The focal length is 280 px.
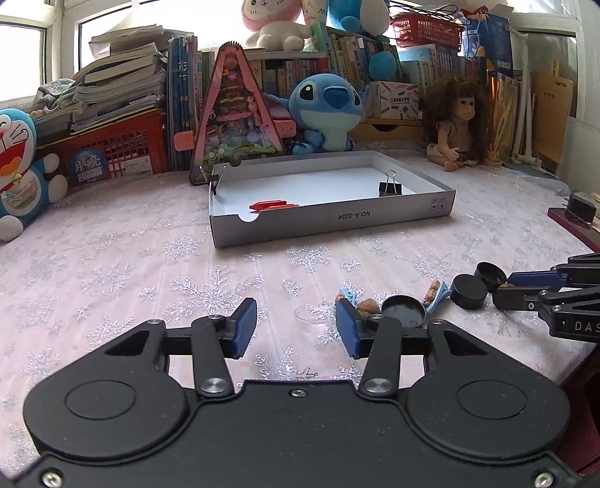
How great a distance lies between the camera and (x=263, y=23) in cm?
55.1

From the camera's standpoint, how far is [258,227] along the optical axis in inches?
10.86

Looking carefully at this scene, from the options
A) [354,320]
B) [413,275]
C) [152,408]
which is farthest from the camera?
[413,275]

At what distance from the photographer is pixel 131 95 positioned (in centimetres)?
43.0

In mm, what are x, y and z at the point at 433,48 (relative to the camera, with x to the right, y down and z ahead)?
(373, -515, 576)

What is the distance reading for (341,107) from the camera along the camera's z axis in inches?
18.73

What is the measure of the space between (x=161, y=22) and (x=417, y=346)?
0.895 metres

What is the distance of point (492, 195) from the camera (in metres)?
0.413

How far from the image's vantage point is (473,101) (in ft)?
1.706

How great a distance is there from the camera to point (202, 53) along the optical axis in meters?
0.475

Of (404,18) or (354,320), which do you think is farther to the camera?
(404,18)

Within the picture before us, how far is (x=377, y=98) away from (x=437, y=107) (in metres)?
0.150

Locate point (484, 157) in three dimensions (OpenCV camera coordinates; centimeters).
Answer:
(47.5, -19.8, 57.8)

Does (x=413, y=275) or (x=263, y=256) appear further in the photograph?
(x=263, y=256)

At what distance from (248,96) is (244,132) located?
0.067 metres

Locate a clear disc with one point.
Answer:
(313, 314)

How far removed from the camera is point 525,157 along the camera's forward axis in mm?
650

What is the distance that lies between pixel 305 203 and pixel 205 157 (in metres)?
0.221
